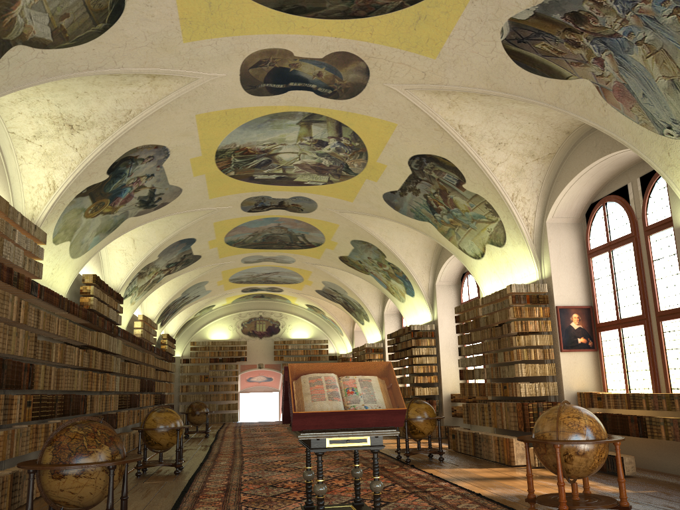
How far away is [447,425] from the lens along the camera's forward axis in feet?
65.4

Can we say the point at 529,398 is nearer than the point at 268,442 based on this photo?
Yes

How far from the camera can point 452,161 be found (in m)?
13.2

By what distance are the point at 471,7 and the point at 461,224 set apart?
24.1 ft

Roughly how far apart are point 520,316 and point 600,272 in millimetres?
1990

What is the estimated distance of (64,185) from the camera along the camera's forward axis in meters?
11.6

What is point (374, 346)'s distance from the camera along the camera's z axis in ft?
92.1

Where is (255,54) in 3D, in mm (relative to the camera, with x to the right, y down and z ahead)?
(-1481, -3709, 10300)

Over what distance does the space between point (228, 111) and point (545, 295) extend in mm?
7865

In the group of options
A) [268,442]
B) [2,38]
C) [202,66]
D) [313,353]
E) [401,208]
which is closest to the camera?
[2,38]

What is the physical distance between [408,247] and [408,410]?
25.5ft

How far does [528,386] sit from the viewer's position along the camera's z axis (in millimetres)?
12457

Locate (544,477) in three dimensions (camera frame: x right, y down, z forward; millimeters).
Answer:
(3724, 3824, 10704)

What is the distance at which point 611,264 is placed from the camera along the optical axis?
12263mm

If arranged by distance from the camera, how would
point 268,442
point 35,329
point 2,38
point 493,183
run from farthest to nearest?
point 268,442 > point 493,183 > point 35,329 > point 2,38

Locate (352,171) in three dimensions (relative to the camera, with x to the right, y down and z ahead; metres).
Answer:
(0.34, -2.51, 15.56)

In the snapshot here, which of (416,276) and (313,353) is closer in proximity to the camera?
(416,276)

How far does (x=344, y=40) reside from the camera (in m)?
10.0

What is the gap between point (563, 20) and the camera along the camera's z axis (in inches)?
330

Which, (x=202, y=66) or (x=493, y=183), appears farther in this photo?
(x=493, y=183)

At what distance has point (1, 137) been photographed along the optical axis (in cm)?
1082

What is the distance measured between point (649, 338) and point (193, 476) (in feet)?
30.7

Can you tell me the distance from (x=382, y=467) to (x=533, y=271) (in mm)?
5624
